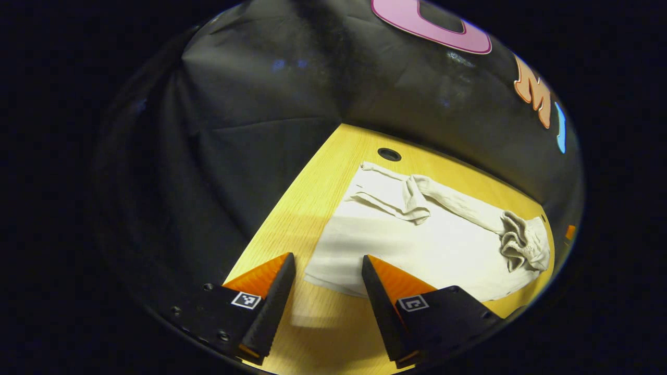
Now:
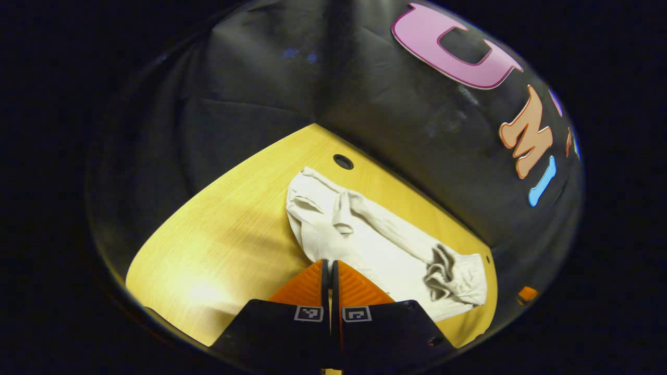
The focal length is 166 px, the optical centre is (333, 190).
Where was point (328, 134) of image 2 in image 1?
[361, 131]
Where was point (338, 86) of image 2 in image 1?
[353, 79]
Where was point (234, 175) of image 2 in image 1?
[292, 199]
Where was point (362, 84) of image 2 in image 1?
[377, 71]
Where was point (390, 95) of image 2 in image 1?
[409, 76]
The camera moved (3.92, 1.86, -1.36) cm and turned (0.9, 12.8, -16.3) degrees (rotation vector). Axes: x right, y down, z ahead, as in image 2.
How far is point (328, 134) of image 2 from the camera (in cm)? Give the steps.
Match in image 1: (361, 131)
Lens distortion: too large to triangulate
Depth by eye ≈ 39.5 cm
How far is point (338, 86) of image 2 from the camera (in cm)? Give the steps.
Match in image 1: (353, 79)
Lens distortion: too large to triangulate
Depth by eye ≈ 29.3 cm
